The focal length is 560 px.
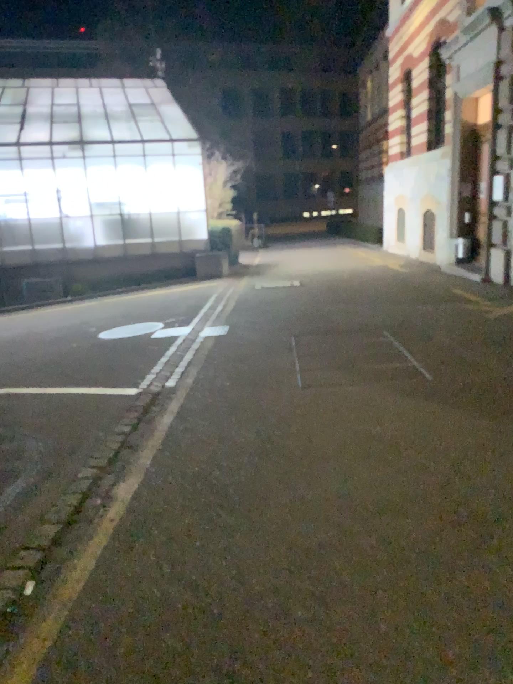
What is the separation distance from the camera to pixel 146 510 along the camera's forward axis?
3.04m

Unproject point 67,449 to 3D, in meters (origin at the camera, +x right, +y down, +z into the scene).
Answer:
(-1.32, 0.80, 3.94)

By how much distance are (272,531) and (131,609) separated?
2.49 feet

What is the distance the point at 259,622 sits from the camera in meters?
2.12

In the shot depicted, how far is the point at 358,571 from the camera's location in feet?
7.75

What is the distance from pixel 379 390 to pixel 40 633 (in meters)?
3.21

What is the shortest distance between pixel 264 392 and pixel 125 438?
1.31 meters

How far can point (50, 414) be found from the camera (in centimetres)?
463

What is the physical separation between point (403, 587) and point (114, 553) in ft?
4.34

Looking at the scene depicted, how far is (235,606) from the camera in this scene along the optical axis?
2219 mm

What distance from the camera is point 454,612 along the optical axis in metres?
2.09

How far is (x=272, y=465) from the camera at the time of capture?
3.48 metres

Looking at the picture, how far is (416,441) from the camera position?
11.9ft

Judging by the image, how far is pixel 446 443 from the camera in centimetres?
356

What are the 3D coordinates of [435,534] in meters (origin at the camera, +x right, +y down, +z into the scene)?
(0.83, 0.92, 2.59)

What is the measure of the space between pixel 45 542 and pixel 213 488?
36.3 inches

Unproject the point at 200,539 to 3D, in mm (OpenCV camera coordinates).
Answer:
(-264, 985, 2705)
